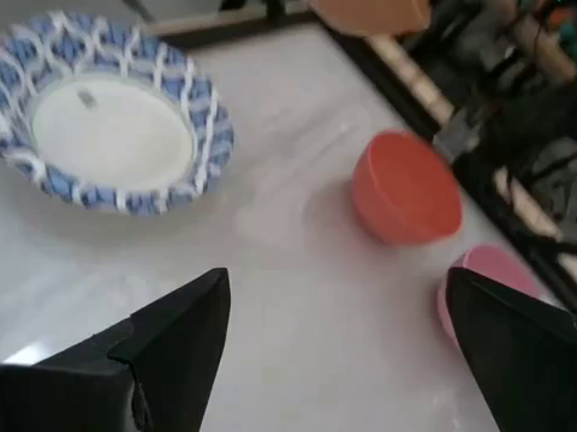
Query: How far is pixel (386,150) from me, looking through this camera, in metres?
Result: 0.504
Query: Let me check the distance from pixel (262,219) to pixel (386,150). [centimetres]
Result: 19.7
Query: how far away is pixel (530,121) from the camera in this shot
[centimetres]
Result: 54.6
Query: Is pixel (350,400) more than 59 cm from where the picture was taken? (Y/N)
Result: N
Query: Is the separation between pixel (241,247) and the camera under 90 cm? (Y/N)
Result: Y
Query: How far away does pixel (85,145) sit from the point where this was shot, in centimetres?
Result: 34.6
